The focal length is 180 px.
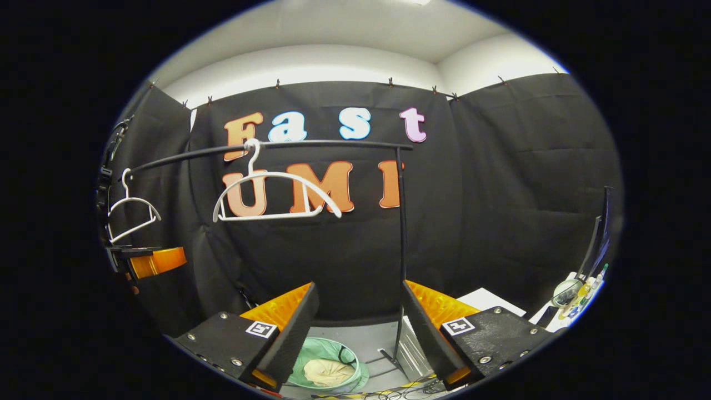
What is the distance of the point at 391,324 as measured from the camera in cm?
130.9

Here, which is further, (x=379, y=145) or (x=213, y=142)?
(x=213, y=142)

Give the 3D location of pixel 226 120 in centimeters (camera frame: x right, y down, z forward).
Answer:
(-89.5, -65.9, 83.6)

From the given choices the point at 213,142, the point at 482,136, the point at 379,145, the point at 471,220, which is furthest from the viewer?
the point at 471,220

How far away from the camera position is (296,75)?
914mm

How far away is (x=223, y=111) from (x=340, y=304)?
6.070 ft

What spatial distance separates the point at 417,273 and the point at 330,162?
1.11m

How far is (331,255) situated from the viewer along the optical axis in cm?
107.2

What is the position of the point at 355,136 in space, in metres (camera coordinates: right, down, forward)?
(-0.010, -0.473, 1.019)

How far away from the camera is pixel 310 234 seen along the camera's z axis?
1030mm

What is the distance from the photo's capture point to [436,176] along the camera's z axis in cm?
115.8

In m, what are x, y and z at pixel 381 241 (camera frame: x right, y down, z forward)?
(0.162, 0.270, 1.122)

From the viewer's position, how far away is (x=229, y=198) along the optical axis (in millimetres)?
897

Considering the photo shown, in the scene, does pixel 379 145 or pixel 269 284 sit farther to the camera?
pixel 269 284

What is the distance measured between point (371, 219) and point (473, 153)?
3.144 ft

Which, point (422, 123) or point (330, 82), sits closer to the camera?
point (330, 82)

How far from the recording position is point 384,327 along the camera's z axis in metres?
1.27

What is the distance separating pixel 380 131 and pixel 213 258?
1532 millimetres

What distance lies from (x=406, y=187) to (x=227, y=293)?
161.5cm

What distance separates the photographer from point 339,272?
43.30 inches

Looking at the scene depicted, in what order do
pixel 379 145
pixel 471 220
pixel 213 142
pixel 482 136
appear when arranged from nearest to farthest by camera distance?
pixel 379 145
pixel 213 142
pixel 482 136
pixel 471 220

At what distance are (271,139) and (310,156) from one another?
28.4cm

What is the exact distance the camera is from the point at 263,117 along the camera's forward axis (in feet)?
2.94
